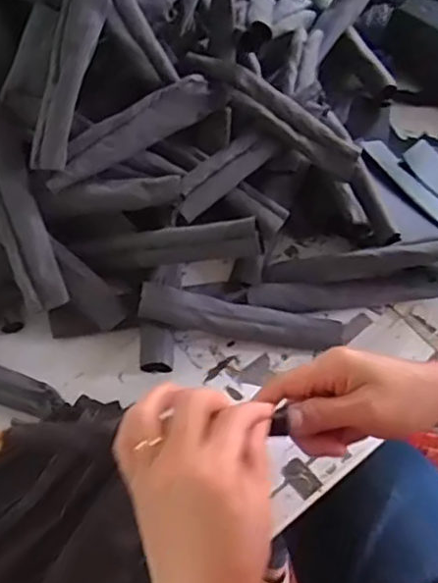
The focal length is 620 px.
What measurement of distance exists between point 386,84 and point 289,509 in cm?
45.9

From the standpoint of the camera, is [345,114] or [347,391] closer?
[347,391]

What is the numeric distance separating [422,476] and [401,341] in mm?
129

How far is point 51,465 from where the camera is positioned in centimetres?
46.6

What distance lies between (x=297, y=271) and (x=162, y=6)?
0.879 ft

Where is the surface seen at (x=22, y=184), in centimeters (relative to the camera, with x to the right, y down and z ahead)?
(-16.8, -9.1, 52.6)

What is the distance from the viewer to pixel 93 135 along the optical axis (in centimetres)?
53.7

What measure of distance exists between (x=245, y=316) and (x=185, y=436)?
0.233 metres

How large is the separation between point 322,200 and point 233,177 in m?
0.090

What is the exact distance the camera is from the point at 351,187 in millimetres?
595

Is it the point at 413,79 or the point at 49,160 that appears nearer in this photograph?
the point at 49,160

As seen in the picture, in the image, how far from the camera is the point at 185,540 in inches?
12.57

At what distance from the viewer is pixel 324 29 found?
27.56 inches

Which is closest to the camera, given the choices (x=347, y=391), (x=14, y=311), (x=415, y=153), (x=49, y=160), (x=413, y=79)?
(x=347, y=391)

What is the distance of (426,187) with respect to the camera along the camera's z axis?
2.149 ft

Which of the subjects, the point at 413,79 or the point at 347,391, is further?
the point at 413,79

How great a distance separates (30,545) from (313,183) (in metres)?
0.400

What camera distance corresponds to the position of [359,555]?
0.553m

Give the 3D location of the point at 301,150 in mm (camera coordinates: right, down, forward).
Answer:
(77, -131, 587)

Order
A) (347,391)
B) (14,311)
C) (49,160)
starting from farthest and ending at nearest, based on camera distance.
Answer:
1. (14,311)
2. (49,160)
3. (347,391)

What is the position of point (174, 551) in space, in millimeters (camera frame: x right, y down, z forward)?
(-24, 137, 320)

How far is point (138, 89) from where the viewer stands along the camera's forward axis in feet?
1.883

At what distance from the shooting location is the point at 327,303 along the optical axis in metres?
0.594
